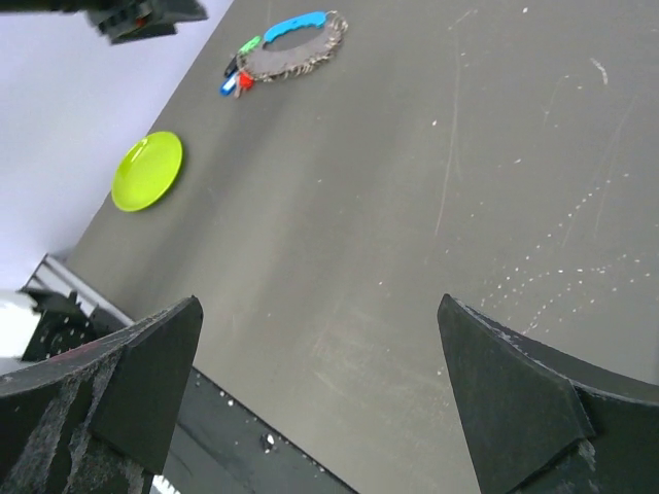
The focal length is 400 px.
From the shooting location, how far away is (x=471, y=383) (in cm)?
11.7

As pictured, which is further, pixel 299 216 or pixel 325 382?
pixel 299 216

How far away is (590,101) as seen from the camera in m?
0.42

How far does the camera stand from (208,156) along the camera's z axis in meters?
0.64

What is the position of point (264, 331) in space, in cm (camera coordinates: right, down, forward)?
(-7.8, 9.7, 48.1)

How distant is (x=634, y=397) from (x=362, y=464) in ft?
1.20

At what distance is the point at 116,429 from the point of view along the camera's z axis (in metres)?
0.09

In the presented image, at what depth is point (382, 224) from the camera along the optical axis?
471 millimetres

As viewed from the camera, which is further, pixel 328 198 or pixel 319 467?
pixel 328 198

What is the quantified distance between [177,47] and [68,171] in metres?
0.31

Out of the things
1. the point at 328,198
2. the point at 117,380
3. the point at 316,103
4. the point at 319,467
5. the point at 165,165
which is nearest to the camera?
the point at 117,380

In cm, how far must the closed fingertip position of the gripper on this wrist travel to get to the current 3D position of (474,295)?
29.1

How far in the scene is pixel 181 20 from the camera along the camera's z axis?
427 mm

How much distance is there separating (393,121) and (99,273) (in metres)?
0.51

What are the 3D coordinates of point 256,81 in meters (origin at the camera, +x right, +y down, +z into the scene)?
(-0.120, -0.279, 0.665)

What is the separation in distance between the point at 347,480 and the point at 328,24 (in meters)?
0.64

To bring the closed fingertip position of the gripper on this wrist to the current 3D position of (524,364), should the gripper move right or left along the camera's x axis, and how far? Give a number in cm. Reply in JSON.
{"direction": "right", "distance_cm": 4.6}

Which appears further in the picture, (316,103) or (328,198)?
(316,103)

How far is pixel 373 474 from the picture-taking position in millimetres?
375

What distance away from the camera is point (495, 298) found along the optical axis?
39.0 centimetres

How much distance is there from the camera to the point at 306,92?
0.61m

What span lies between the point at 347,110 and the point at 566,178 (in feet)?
0.95

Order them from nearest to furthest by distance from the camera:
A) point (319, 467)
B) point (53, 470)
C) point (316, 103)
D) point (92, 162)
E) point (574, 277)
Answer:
point (53, 470) < point (574, 277) < point (319, 467) < point (316, 103) < point (92, 162)

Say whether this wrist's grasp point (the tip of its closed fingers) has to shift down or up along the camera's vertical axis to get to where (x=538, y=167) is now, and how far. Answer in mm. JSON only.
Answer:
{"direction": "up", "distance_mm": 108}

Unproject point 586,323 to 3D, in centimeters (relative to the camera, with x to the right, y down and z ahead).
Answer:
(22.6, 6.4, 35.1)

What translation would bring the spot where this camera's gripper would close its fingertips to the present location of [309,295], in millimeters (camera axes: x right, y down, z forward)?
(-20, 33, 325)

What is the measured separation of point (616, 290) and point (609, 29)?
1.003ft
